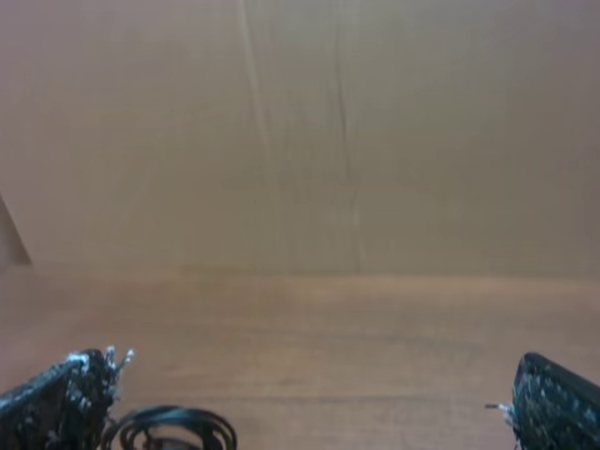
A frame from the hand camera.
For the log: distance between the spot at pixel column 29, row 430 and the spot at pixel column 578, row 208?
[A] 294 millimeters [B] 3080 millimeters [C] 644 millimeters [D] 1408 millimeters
C
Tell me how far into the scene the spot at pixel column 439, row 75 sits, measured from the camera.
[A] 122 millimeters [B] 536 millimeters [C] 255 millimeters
B
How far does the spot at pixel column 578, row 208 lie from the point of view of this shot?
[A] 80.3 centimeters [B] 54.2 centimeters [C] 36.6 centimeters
B
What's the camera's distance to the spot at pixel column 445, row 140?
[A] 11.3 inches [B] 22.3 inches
B
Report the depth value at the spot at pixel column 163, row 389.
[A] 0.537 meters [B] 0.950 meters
A
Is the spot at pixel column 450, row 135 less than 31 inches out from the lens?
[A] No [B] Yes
B
